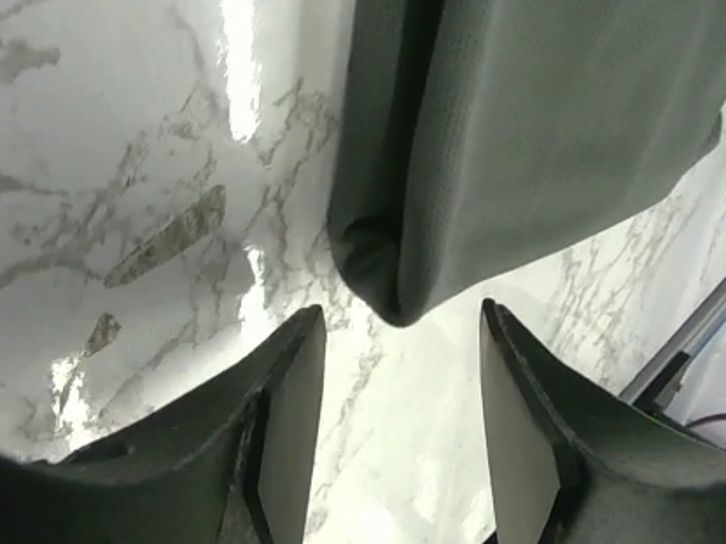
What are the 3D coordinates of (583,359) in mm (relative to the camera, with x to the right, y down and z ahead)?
(124, 49, 380)

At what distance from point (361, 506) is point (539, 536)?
17.4 centimetres

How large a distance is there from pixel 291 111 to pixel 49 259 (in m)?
0.051

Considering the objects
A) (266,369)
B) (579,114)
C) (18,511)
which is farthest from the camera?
(579,114)

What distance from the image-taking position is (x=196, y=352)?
14.8 cm

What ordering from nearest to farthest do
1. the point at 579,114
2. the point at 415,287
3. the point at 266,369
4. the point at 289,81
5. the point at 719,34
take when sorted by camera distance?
the point at 266,369, the point at 289,81, the point at 415,287, the point at 579,114, the point at 719,34

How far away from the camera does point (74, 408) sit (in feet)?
0.431

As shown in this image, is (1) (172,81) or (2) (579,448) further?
(1) (172,81)

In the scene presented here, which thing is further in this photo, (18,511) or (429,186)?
(429,186)

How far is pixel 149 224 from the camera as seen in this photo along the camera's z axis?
0.404ft

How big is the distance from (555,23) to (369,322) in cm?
9.3

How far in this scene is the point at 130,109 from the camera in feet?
0.358

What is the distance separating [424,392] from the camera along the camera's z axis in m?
0.243

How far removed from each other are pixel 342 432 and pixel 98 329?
103mm

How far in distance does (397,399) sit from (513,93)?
111 millimetres

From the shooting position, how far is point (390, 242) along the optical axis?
0.158 m

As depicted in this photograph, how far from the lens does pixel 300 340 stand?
12.0cm

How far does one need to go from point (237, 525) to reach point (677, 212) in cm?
36.7

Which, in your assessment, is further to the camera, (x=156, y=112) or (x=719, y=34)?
(x=719, y=34)

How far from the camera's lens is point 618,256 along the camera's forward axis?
0.336 m

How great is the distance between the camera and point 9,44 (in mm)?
92

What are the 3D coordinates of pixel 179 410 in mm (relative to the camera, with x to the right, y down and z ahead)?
(-24, 18, 91)

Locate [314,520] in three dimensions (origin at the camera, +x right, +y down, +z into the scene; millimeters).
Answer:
(-16, 80, 227)
